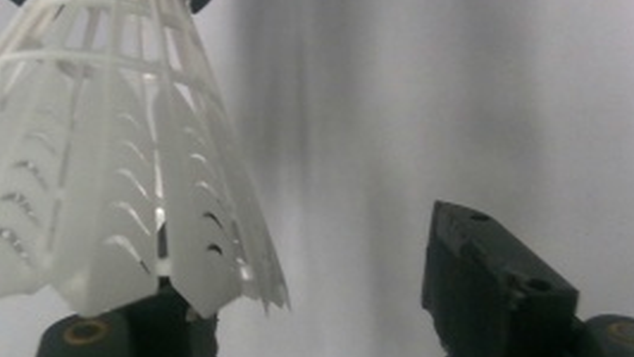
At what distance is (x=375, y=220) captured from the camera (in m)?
0.171

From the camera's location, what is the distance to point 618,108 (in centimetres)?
17.2

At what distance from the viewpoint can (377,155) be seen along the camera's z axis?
0.173m

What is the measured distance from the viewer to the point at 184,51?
0.292ft

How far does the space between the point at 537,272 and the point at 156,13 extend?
0.241ft

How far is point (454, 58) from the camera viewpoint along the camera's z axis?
0.572 ft

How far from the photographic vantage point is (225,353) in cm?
17.0

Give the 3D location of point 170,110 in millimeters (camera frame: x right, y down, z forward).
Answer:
(-22, -10, 78)

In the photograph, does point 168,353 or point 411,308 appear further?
point 411,308

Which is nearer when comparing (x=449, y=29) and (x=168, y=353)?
(x=168, y=353)

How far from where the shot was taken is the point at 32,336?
0.172 meters

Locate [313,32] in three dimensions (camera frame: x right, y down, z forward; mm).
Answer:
(-2, -48, 176)

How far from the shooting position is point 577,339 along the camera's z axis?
74 mm

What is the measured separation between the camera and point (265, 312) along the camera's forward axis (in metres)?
0.170

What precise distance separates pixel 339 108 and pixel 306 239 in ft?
0.146

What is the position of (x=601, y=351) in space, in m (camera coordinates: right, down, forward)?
(0.036, 0.022, 0.067)

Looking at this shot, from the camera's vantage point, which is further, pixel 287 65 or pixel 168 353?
pixel 287 65

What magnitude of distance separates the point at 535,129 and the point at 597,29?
0.037 metres

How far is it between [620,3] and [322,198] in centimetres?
11.1

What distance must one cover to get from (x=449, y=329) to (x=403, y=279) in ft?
0.240
